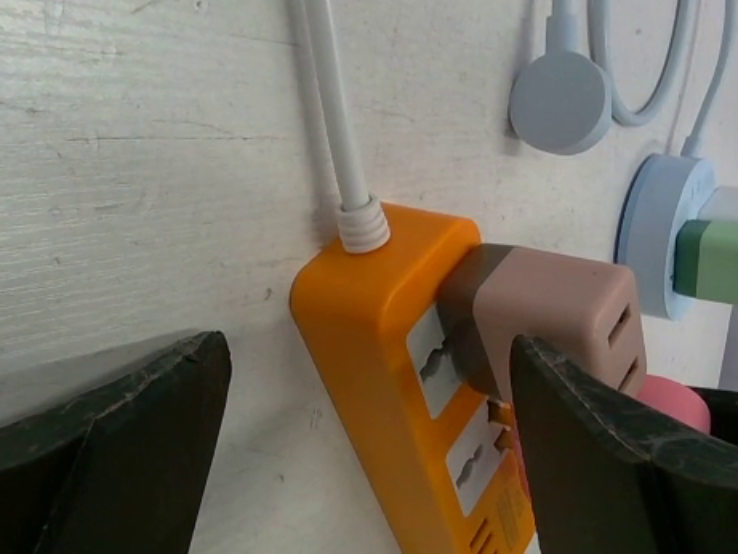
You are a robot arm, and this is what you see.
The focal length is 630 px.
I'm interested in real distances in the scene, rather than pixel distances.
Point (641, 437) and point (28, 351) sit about 108 mm from each other.
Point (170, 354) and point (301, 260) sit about 52 mm from each other.
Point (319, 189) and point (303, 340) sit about 42 mm from each other.
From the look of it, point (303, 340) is 177 mm from the camera.
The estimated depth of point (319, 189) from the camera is 170 mm.
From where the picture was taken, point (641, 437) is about 83 mm away.
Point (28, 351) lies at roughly 120 mm from the camera.
